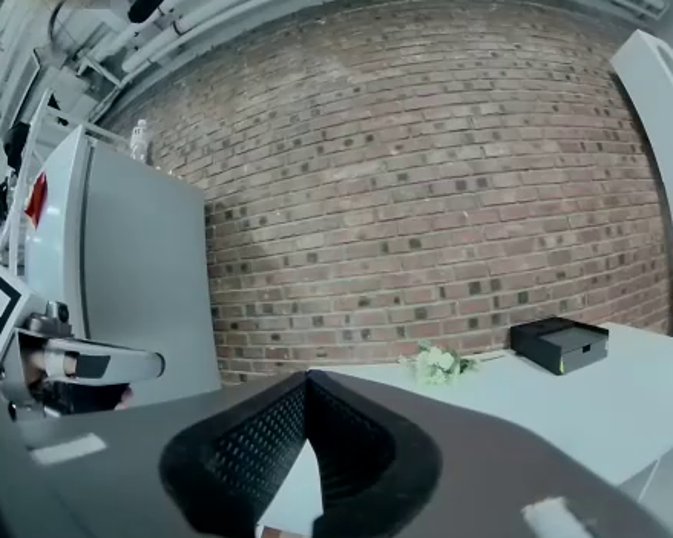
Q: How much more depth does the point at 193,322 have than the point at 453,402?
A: 246 mm
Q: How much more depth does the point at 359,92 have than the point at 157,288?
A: 200 mm
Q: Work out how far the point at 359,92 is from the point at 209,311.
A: 1072 mm
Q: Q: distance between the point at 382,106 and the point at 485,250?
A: 650 mm
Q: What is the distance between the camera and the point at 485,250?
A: 724 mm
